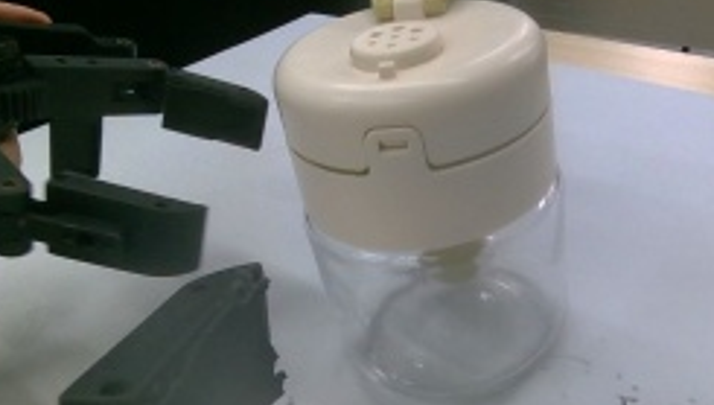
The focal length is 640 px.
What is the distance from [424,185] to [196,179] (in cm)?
25.2

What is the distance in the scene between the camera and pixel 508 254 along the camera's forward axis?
0.180 m

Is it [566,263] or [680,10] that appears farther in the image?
[680,10]

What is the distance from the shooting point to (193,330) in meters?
0.078

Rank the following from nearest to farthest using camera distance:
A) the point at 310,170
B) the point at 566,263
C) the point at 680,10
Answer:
the point at 310,170 → the point at 566,263 → the point at 680,10

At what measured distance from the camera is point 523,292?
0.191 metres

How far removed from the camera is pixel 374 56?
0.536 feet

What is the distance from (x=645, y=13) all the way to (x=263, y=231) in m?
1.435

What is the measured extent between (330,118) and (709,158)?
0.226 metres

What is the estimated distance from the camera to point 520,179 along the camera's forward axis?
0.170m

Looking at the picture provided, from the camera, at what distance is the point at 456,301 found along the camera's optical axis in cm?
18.6

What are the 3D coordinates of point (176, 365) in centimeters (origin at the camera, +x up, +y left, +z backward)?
(-1.8, 1.9, -7.2)

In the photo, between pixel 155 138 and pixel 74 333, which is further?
pixel 155 138

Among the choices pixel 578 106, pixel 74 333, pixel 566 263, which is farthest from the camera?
pixel 578 106

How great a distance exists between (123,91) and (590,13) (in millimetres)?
1547

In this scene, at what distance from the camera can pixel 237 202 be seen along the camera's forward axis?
0.357m

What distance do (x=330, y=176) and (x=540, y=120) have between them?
0.059 metres

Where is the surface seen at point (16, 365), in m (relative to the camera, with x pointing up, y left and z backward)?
(-0.069, 0.140, -0.283)

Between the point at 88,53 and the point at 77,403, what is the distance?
226 millimetres

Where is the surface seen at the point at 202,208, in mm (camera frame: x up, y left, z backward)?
(-2, 41, -182)

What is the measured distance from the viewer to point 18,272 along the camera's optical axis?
345 millimetres

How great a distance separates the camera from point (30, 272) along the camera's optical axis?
1.125 ft

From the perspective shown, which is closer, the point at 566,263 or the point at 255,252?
the point at 566,263
